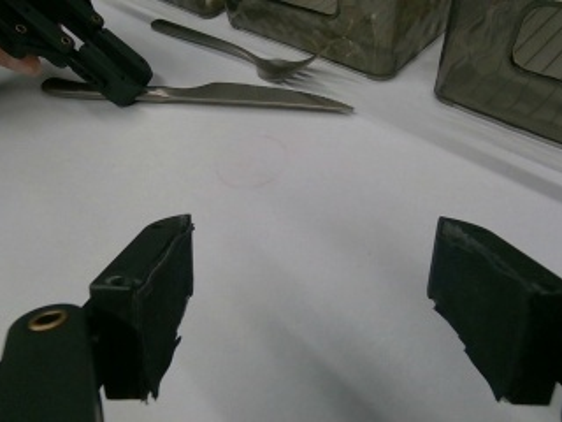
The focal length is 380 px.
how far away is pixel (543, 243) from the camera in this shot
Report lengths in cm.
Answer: Roughly 15.0cm.
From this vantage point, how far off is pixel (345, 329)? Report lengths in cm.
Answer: About 14.2cm from the camera.
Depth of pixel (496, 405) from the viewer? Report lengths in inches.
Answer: Estimated at 4.7in.
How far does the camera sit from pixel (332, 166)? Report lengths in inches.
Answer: Depth: 7.6in.
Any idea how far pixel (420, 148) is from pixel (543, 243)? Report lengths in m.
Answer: The distance is about 0.068m.
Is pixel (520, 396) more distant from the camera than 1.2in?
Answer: Yes.
